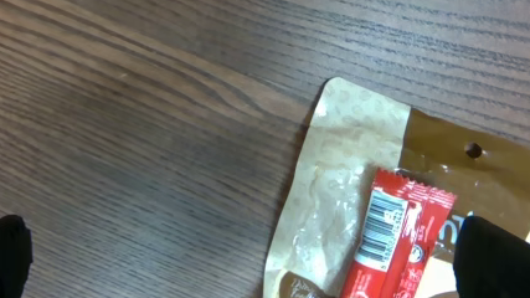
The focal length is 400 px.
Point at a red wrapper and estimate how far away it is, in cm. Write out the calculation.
Pixel: (407, 206)
Edges: (360, 244), (423, 267)
Size in the image = sqrt((423 - 360)^2 + (267 - 244)^2) = 67 px
True size ≈ 2.8 cm
Distance = focal length * true size / size in the image = 400 * 2.8 / 67 = 16.7 cm
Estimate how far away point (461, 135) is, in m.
0.195
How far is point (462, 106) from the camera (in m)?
0.197
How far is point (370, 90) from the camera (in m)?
0.198
